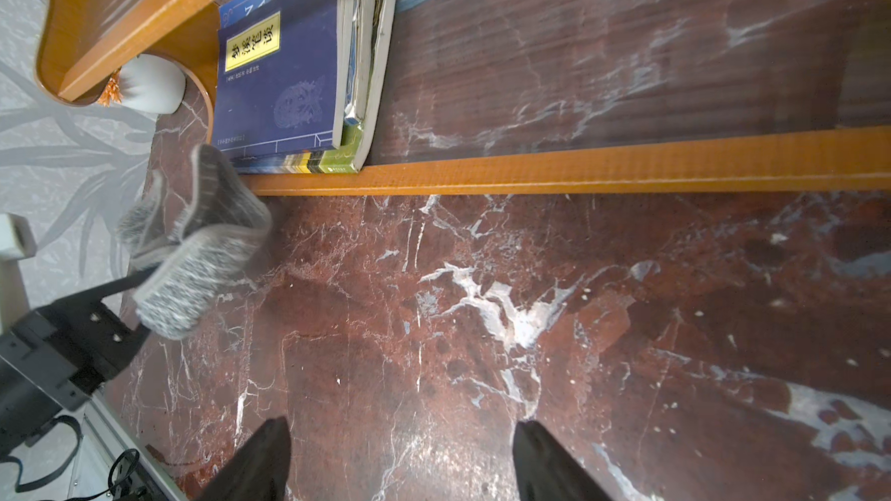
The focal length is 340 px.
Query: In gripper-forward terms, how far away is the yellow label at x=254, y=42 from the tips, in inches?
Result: Still 11.9 in.
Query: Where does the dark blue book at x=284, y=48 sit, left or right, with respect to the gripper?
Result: That's left.
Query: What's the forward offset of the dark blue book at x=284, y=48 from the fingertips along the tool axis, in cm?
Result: The dark blue book at x=284, y=48 is 26.6 cm ahead.
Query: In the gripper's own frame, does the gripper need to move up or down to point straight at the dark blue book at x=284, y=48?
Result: Go up.
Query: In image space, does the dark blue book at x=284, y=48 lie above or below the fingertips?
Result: The dark blue book at x=284, y=48 appears above the fingertips in the 2D image.
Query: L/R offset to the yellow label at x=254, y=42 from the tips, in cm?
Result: 14.1 cm left.
